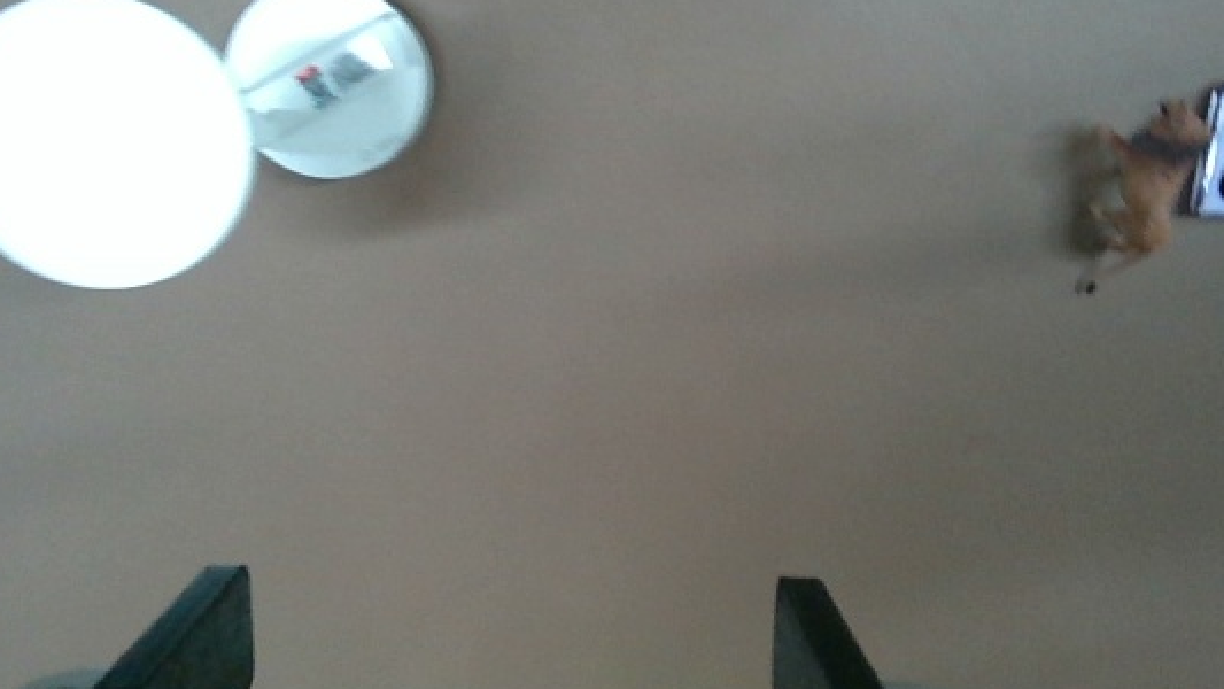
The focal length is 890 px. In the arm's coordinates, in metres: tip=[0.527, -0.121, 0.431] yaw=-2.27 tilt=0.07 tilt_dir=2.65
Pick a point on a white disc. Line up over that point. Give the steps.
White disc: at (90, 118)
Going straight down, the gripper lands at: (544, 280)
Gap right in the image: about -0.174 m
Gap up in the image: about 0.102 m
Image right, in the arm's axes = (cos(yaw), sin(yaw)) = (cos(-2.27), sin(-2.27)) = (-0.644, -0.765)
Image up, in the arm's axes = (-sin(yaw), cos(yaw)) = (0.765, -0.644)
Move = gap right * image right + gap up * image up = -0.174 * (-0.644, -0.765) + 0.102 * (0.765, -0.644) = (0.190, 0.067) m
New position = tip + move = (0.527, -0.121) + (0.190, 0.067) = (0.717, -0.054) m
Distance to move = sqrt(0.190^2 + 0.067^2) = 0.201 m
Already lined up (within 0.02 m)? 0.201 >= 0.02, so no
